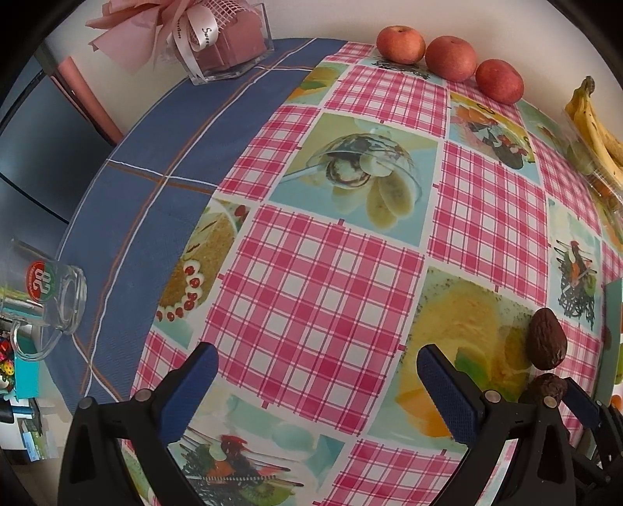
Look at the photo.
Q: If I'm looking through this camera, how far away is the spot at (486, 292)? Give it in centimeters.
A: Estimated at 13.7 centimeters.
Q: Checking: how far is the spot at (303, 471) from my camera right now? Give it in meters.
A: Somewhere near 0.116 meters.
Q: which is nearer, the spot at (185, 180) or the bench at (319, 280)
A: The bench at (319, 280) is the nearer one.
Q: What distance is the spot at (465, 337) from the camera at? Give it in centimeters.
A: It's about 13.1 centimeters away.
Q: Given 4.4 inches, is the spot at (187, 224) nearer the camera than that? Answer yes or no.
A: no
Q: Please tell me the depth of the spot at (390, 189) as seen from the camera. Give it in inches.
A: Somewhere near 6.5 inches.
